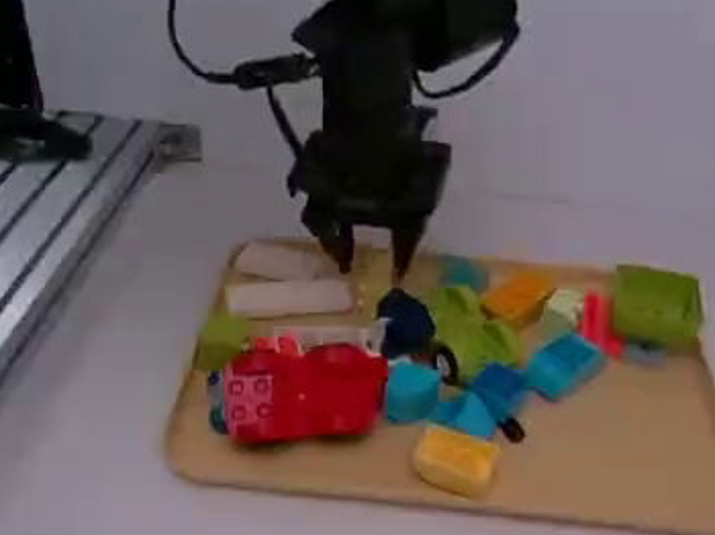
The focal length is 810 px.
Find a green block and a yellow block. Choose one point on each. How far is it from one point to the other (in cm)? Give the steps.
Green block: at (654, 303), depth ~ 60.0 cm
Yellow block: at (517, 299), depth ~ 62.3 cm
Offset in the image plane ~ 9.8 cm
Depth offset = 62.3 - 60.0 = 2.3 cm
Distance = sqrt(offset in the image plane**2 + depth offset**2) = sqrt(9.8**2 + 2.3**2) = 10.1 cm
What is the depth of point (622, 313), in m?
0.60
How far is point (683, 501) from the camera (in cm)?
51.1
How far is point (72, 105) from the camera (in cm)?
79.5
